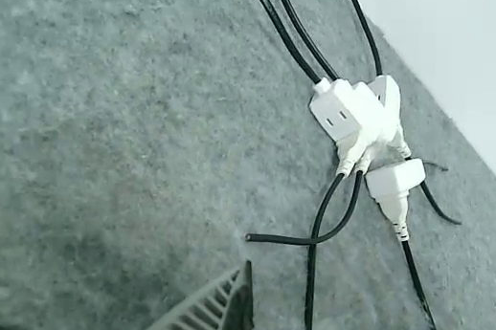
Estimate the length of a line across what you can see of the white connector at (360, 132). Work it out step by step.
Physical size ≈ 6.1 cm
Opposite edges: (352, 85), (367, 169)
Apparent size = sqrt((367 - 352)^2 + (169 - 85)^2) = 85 px
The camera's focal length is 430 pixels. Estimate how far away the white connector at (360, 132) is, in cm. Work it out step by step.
Distance = focal length * physical size / apparent size = 430 * 6.1 / 85 = 30.9 cm
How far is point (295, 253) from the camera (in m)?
0.250
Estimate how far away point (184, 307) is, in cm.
9.6
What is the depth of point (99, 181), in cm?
17.4
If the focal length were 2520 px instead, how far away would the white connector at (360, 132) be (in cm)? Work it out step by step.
Distance = focal length * physical size / apparent size = 2520 * 6.1 / 85 = 180.8 cm
